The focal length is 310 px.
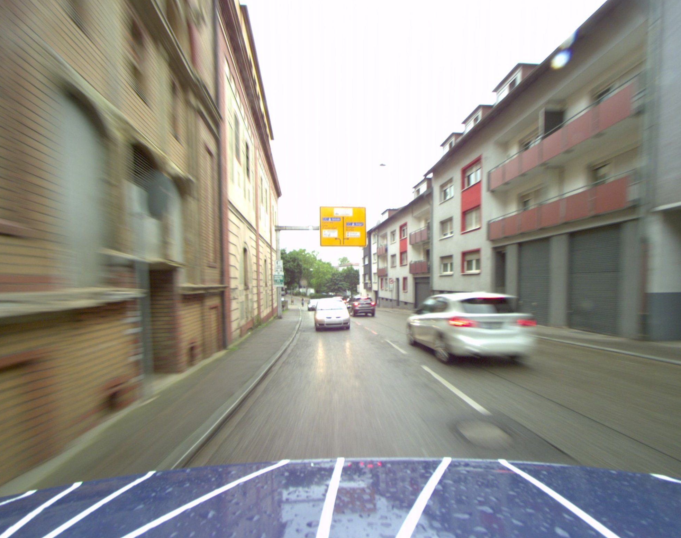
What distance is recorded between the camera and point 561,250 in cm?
1298

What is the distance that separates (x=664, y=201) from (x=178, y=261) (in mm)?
12919

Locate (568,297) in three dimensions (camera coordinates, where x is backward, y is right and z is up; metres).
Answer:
(-12.55, 9.11, -1.16)

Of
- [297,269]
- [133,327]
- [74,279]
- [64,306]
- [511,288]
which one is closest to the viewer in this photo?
[64,306]

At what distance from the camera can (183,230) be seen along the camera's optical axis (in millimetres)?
7031

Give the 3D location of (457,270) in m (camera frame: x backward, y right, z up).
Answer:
(-22.00, 8.15, -0.14)

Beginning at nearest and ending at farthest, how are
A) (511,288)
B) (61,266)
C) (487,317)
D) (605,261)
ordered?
(61,266)
(487,317)
(605,261)
(511,288)

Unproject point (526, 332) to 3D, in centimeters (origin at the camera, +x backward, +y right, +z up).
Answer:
(-537, 323, -111)

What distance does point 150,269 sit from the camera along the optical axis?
16.8 feet

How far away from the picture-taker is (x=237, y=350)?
30.6 feet

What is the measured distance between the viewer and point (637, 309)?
9.68m

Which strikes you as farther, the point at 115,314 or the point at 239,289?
the point at 239,289

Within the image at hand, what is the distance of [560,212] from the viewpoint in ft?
41.6

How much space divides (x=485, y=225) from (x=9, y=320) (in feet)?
65.3

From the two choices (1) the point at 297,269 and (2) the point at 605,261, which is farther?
(1) the point at 297,269

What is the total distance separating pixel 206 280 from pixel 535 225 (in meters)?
13.7

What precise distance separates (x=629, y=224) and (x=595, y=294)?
8.58ft

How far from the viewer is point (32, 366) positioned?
2.66 meters

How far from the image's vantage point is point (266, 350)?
963cm

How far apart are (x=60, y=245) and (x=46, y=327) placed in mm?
1227

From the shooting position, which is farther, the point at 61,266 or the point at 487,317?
the point at 487,317

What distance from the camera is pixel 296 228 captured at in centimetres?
2345

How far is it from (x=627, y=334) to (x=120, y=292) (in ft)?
44.5
